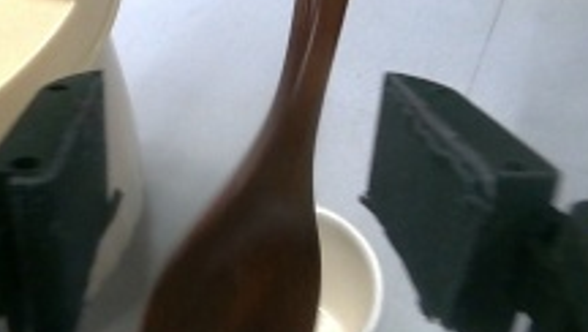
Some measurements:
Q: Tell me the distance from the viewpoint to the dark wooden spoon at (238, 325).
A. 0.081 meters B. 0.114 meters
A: B
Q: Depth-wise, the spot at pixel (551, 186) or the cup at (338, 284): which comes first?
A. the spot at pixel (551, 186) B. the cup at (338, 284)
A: A
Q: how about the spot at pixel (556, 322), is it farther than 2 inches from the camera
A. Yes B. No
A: A
